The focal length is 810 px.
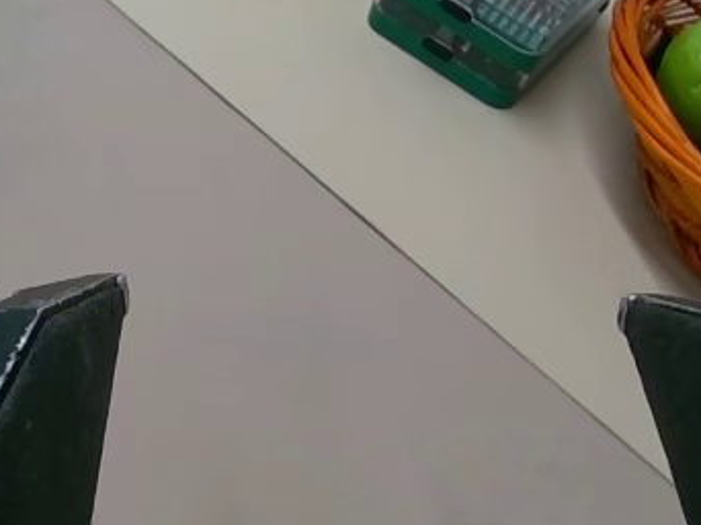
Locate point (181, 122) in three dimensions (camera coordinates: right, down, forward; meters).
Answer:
(-0.084, -0.070, 0.398)

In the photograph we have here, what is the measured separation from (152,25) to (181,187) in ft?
0.389

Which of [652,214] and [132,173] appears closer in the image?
[132,173]

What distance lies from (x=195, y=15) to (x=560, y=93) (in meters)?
0.227

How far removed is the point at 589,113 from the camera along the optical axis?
50.0 centimetres

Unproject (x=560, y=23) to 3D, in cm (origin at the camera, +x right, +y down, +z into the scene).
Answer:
(11.8, -13.5, 45.8)

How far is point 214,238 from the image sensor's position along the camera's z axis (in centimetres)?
35.8

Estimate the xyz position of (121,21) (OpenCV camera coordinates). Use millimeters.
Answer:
(-123, -130, 432)

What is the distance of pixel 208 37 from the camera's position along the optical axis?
0.443 meters

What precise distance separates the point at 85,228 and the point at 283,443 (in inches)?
4.93

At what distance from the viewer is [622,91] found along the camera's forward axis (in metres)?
0.410

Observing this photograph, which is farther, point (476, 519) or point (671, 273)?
point (671, 273)

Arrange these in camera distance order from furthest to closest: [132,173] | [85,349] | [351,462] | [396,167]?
[396,167], [132,173], [351,462], [85,349]

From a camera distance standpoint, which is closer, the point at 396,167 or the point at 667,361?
the point at 667,361

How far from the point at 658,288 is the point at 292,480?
225 millimetres

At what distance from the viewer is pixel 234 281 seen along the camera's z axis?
347mm

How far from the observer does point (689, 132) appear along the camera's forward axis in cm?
44.8

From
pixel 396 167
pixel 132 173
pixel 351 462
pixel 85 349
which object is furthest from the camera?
pixel 396 167

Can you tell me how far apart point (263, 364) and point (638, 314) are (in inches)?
9.34

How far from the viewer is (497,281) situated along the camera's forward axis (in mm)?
391

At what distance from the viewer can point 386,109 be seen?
44.9 centimetres

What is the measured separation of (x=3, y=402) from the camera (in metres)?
0.064

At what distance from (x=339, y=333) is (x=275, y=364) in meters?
0.034
